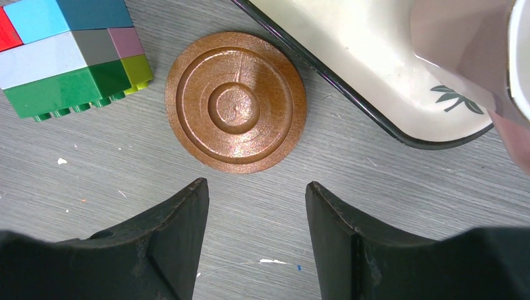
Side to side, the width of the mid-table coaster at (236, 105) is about 107 millimeters.
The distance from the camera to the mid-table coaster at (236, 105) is 209 millimeters.
